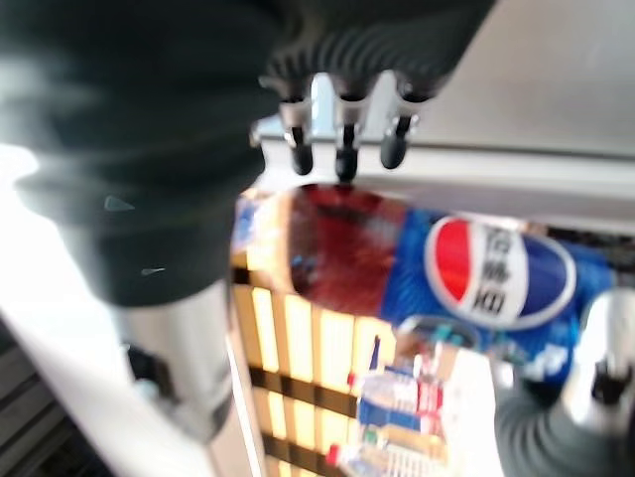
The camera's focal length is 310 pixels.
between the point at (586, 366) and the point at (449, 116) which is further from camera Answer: point at (449, 116)
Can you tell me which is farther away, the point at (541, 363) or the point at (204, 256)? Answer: point at (541, 363)
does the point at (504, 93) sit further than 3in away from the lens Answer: yep
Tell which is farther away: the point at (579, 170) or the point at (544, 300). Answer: point at (579, 170)
